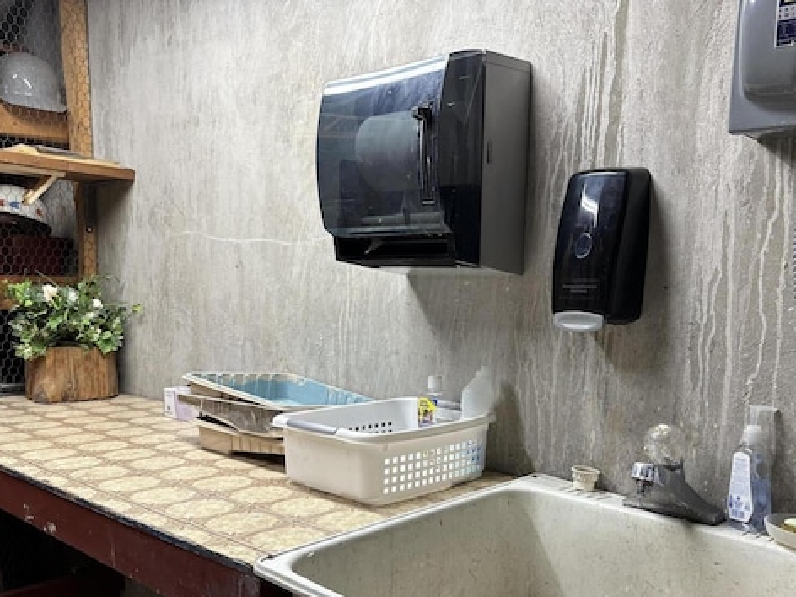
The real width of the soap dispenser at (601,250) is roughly fifteen centimetres.
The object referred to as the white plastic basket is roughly thirty-five centimetres long.
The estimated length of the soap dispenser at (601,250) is twenty-seven centimetres.
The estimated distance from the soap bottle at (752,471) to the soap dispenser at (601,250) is forty-three centimetres.
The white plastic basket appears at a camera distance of one hundred sixty-two centimetres.
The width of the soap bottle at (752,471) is six centimetres.
